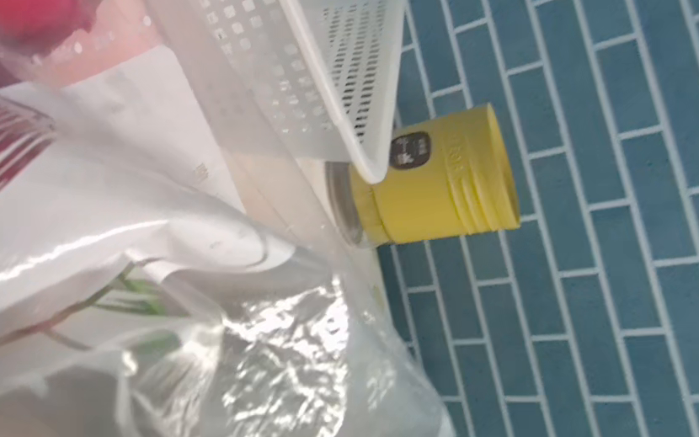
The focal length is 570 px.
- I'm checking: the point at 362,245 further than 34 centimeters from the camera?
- yes
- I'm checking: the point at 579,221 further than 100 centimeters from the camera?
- no
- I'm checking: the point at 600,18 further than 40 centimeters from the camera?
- yes
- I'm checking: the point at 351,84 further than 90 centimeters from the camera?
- no
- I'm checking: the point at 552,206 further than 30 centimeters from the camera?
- yes
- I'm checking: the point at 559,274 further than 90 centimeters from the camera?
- no
